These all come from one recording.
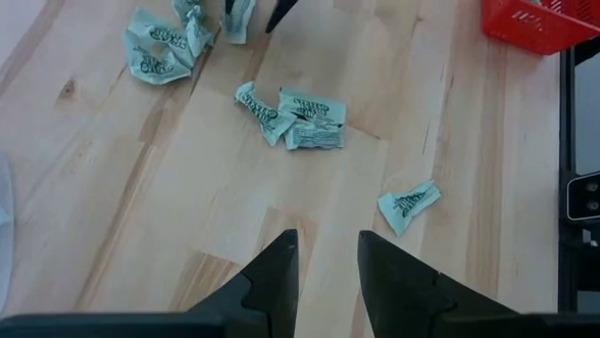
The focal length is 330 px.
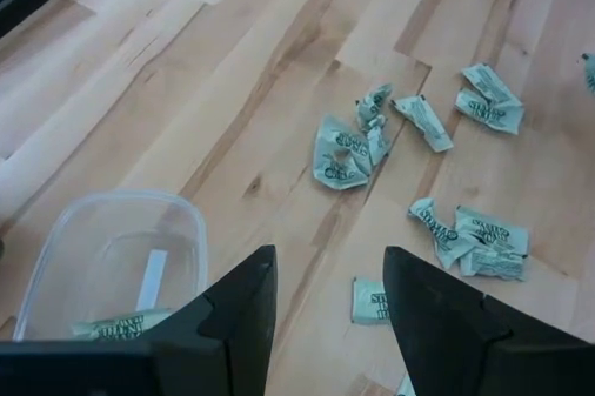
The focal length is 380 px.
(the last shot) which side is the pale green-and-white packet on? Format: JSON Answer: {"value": "right"}
